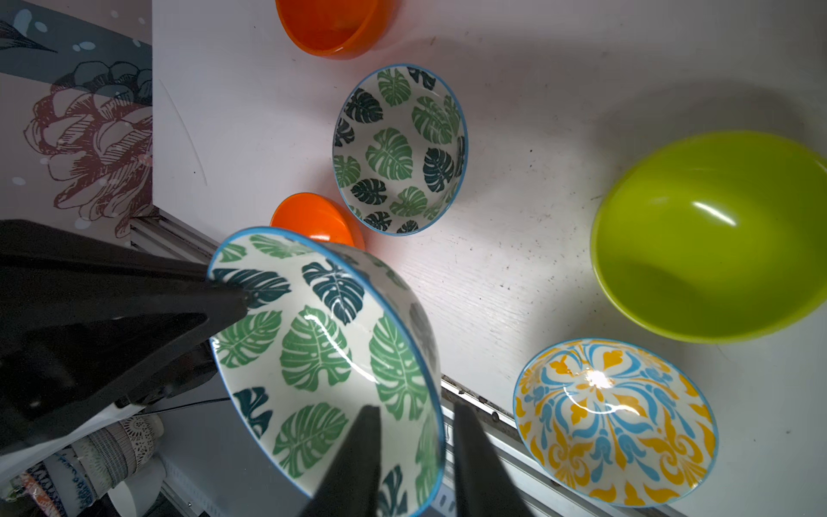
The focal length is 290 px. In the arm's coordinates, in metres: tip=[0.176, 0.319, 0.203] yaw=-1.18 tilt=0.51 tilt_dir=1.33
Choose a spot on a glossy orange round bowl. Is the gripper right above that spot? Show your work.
Glossy orange round bowl: pixel (334, 29)
Spot straight below the gripper: (502, 281)
Gap right in the picture ≈ -0.151 m
Gap up in the picture ≈ 0.209 m
Picture right, in the arm's axes = (cos(yaw), sin(yaw)) = (cos(-1.18), sin(-1.18)) = (0.381, -0.925)
Picture up, in the arm's axes = (-sin(yaw), cos(yaw)) = (0.925, 0.381)
Move = gap right · picture right + gap up · picture up = -0.151 · (0.381, -0.925) + 0.209 · (0.925, 0.381) = (0.136, 0.219) m
Goal = tip + move = (0.176, 0.319) + (0.136, 0.219) = (0.312, 0.538) m
Distance to move = √(0.136² + 0.219²) = 0.258 m
Lined up (within 0.02 m)? 0.258 ≥ 0.02, so no
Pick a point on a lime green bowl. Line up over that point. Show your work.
Lime green bowl: pixel (710, 228)
Spot straight below the gripper: (502, 281)
Gap right in the picture ≈ 0.134 m
Gap up in the picture ≈ 0.051 m
Picture right, in the arm's axes = (cos(yaw), sin(yaw)) = (cos(-1.18), sin(-1.18)) = (0.381, -0.925)
Picture up, in the arm's axes = (-sin(yaw), cos(yaw)) = (0.925, 0.381)
Move = gap right · picture right + gap up · picture up = 0.134 · (0.381, -0.925) + 0.051 · (0.925, 0.381) = (0.098, -0.105) m
Goal = tip + move = (0.176, 0.319) + (0.098, -0.105) = (0.274, 0.214) m
Distance to move = √(0.098² + (-0.105)²) = 0.144 m
Lined up before the move (within 0.02 m)? 0.144 ≥ 0.02, so no
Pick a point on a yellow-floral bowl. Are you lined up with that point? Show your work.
Yellow-floral bowl: pixel (618, 429)
Spot straight below the gripper: (502, 281)
Gap right in the picture ≈ 0.100 m
Gap up in the picture ≈ -0.106 m
Picture right, in the arm's axes = (cos(yaw), sin(yaw)) = (cos(-1.18), sin(-1.18)) = (0.381, -0.925)
Picture up, in the arm's axes = (-sin(yaw), cos(yaw)) = (0.925, 0.381)
Move = gap right · picture right + gap up · picture up = 0.100 · (0.381, -0.925) + (-0.106) · (0.925, 0.381) = (-0.060, -0.133) m
Goal = tip + move = (0.176, 0.319) + (-0.060, -0.133) = (0.116, 0.186) m
Distance to move = √((-0.060)² + (-0.133)²) = 0.146 m
Lined up (within 0.02 m)? 0.146 ≥ 0.02, so no
